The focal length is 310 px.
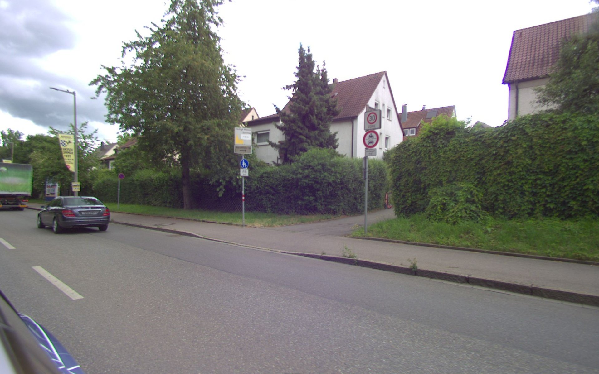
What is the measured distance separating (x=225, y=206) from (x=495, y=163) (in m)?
15.4

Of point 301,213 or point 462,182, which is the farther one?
point 301,213

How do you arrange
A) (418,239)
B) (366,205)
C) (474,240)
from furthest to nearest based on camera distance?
1. (366,205)
2. (418,239)
3. (474,240)

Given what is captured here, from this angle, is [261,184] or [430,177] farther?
[261,184]

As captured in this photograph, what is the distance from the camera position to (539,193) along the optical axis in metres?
8.63

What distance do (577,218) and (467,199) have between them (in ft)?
8.38

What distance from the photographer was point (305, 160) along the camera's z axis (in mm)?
17238

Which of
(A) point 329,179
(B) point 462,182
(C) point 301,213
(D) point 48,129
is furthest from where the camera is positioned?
(D) point 48,129

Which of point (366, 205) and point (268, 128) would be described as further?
point (268, 128)

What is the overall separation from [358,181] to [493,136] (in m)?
9.09

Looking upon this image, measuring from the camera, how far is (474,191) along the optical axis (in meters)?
9.73

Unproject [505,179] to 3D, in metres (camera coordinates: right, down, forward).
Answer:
(6.13, -0.18, 9.05)

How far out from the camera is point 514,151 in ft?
29.2

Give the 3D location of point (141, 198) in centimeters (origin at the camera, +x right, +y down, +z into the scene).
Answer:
(-1427, 110, 2897)

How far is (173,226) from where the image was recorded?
45.9 feet

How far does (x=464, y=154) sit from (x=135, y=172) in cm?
2805

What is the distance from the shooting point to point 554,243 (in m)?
7.09

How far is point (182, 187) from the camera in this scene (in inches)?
929

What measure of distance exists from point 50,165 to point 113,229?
30940 mm

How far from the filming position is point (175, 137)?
63.4 ft

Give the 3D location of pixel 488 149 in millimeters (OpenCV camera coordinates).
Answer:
(6067, -1118, 9735)

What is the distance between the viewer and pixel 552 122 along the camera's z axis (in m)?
8.58

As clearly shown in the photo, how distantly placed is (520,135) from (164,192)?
78.4ft
